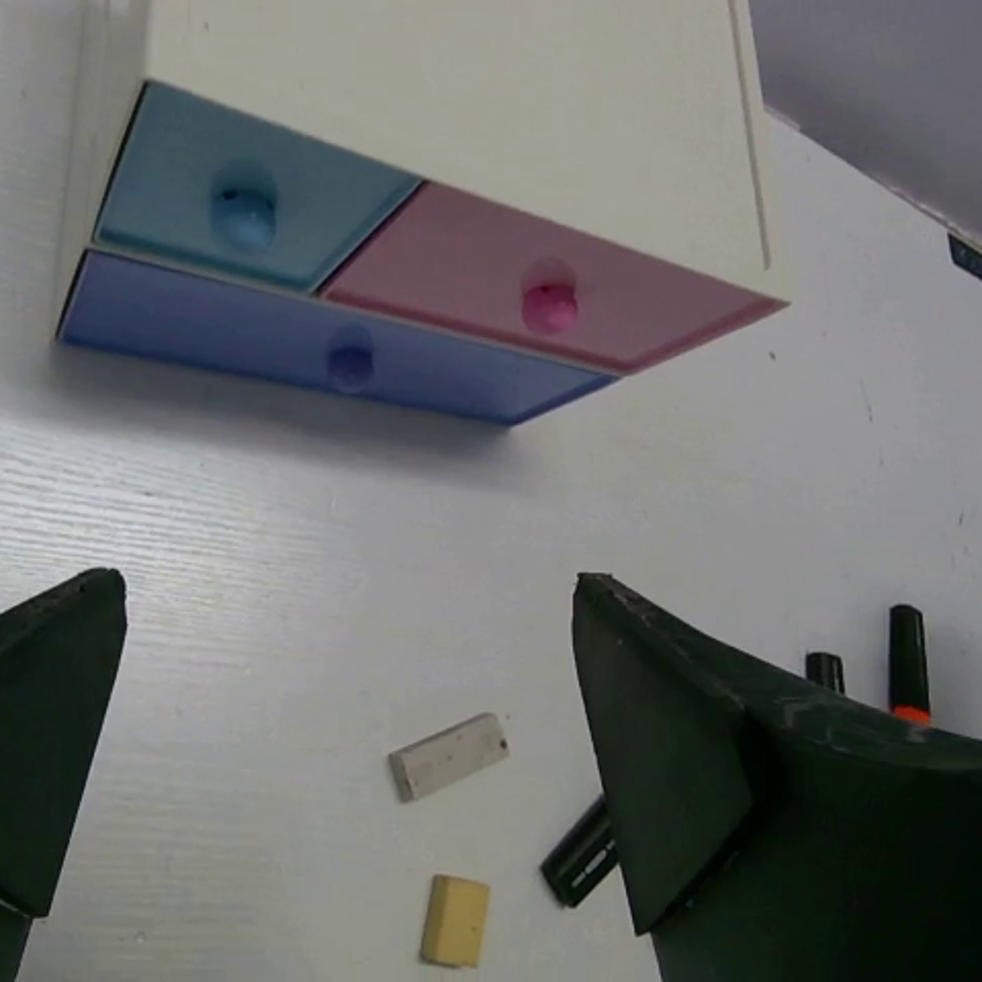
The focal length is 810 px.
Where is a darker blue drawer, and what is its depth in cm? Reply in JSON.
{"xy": [131, 307], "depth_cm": 28.8}
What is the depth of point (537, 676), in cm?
39.4
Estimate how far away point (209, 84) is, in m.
0.186
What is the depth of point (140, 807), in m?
0.294
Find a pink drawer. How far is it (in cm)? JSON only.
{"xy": [463, 264], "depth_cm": 26.2}
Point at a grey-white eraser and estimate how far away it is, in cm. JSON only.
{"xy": [436, 762], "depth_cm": 34.8}
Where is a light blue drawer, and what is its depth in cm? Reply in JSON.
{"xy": [217, 189], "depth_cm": 22.2}
